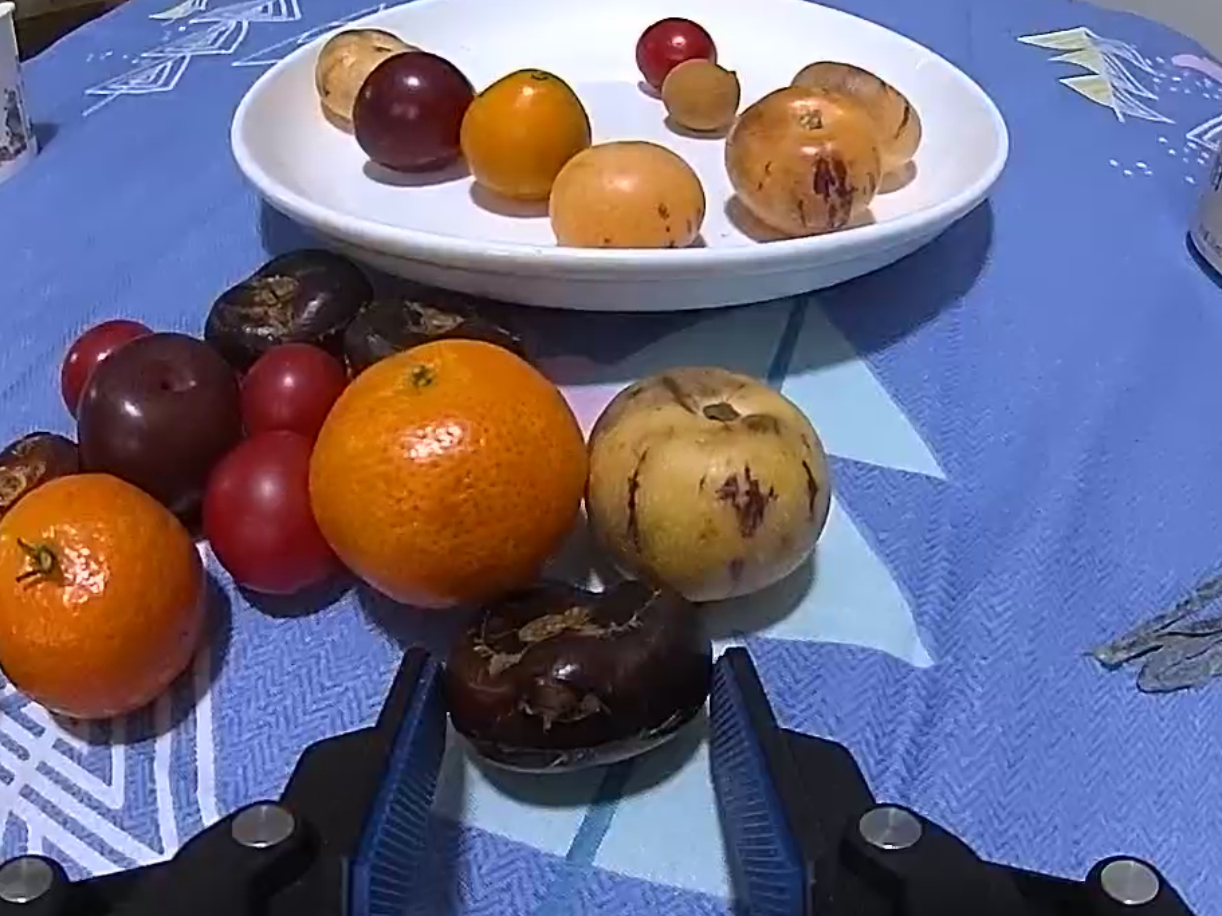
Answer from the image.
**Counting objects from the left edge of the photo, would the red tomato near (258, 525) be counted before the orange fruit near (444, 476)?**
yes

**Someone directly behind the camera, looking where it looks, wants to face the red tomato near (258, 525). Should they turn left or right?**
left

